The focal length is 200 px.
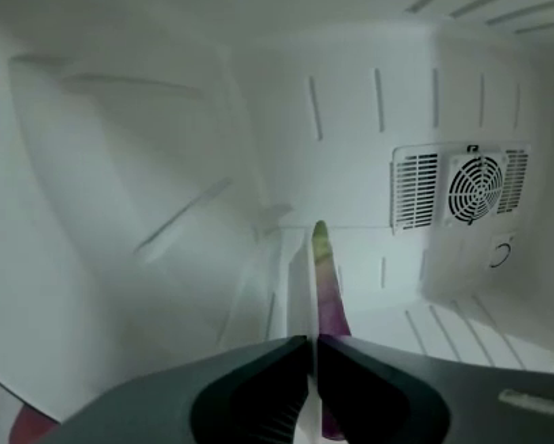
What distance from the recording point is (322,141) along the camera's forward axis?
0.630 ft

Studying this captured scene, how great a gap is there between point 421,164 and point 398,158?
3.0 centimetres

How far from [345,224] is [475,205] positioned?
178 mm

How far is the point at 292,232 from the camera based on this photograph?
0.778 feet

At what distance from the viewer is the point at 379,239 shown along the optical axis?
23.6 centimetres

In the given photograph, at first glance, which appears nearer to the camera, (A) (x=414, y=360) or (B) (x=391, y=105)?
(A) (x=414, y=360)

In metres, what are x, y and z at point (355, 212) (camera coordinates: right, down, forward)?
(0.089, -0.012, 0.224)

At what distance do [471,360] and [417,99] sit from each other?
0.317 meters

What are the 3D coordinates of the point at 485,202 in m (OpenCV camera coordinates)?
(0.270, -0.031, 0.189)

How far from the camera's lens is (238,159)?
0.181m

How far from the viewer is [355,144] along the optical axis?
190 mm

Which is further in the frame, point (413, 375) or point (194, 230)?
point (194, 230)

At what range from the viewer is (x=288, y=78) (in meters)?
0.168

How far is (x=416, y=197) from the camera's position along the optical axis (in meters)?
0.205

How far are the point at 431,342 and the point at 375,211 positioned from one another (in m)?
0.200

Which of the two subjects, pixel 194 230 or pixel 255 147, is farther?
pixel 255 147

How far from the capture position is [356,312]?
0.939 ft
